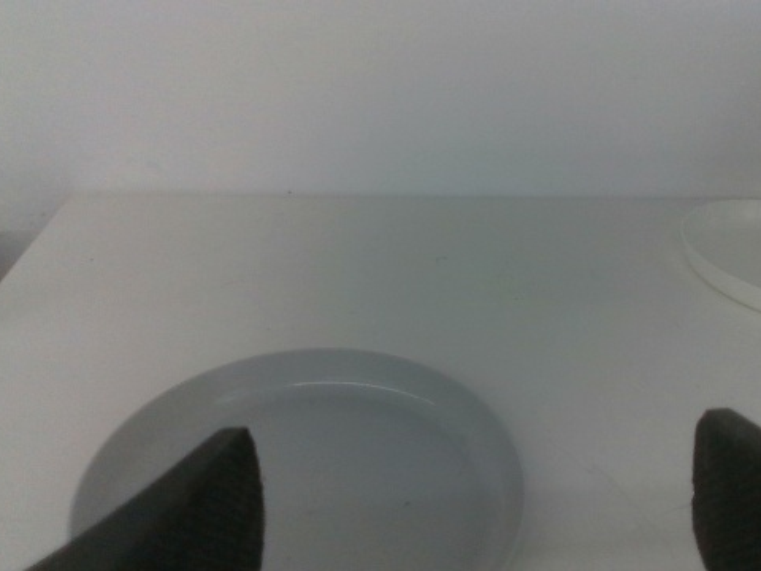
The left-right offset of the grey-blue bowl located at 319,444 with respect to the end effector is 73 mm left.
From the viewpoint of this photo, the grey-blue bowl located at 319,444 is 347 mm away.
